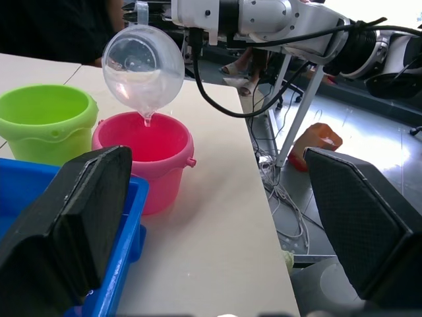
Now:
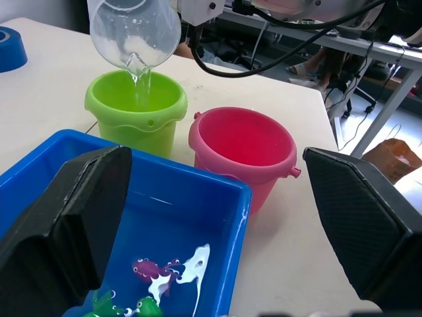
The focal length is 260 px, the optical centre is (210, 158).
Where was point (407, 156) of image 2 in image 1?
[331, 136]
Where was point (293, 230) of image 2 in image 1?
[205, 214]
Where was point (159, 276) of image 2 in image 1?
hidden
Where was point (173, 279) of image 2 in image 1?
hidden
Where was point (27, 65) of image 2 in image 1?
out of view
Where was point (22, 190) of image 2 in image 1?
out of view
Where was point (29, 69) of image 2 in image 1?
out of view
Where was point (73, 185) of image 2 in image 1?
on the gripper
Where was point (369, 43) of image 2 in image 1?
hidden
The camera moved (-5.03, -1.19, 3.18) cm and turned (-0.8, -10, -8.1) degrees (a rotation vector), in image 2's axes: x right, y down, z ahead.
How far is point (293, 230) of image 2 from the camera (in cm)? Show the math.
Match in image 1: (205, 214)
Lens distortion: small
Without the rotation = (205, 214) rotated by (0.8, 10, 8.1) degrees = (243, 213)
Parallax in x = 243 - 293 = -50 px
Pixels from centre = 243 - 210 = 33 px
Depth = (focal length * move right - pixels from centre * move ahead) / parallax = (260 * (-5.03) - 33 * 3.18) / (-50) = (-1307.8 - 104.94) / (-50) = -1412.74 / (-50) = 28.3 cm
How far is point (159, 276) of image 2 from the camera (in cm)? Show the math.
Match in image 1: hidden, so can't triangulate
Estimated depth ~ 19.8 cm
